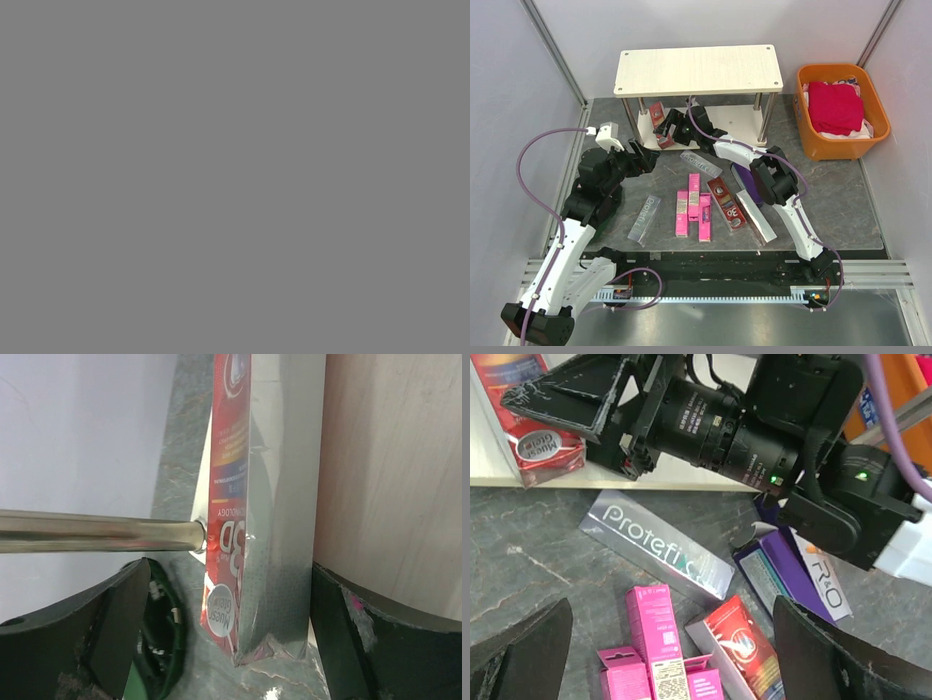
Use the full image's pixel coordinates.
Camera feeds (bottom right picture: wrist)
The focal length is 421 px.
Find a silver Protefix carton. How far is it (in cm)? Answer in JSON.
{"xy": [654, 547], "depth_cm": 42.8}
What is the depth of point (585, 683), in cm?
38.8
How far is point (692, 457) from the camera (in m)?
0.315
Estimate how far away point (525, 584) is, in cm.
39.2
